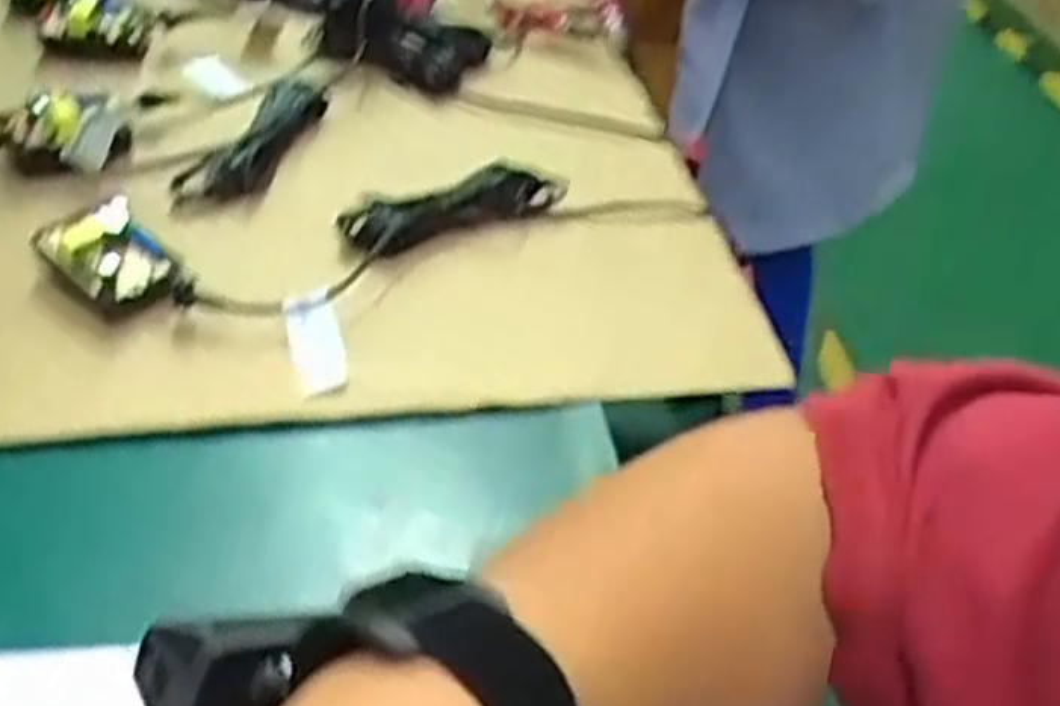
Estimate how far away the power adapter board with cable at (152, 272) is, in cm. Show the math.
Endpoints: (30, 242), (564, 197)
True span ≈ 22.9 cm
Apparent span = √((564 − 30)² + (242 − 197)²) = 536 px
Focal length ≈ 1180 px
Distance = focal length × true span / apparent span = 1180 × 22.9 / 536 = 50.4 cm
